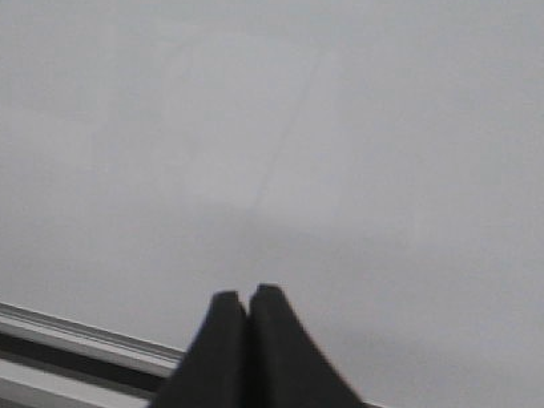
i need the depth for point <480, 269>
A: 30 centimeters
B: 55 centimeters
A

Need depth of point <111, 20> from the camera.
A: 29 centimeters
B: 18 centimeters
A

Please report how much more distance separates the camera from point <375, 302> than from point <410, 63>.
A: 3 centimeters
B: 5 centimeters
B

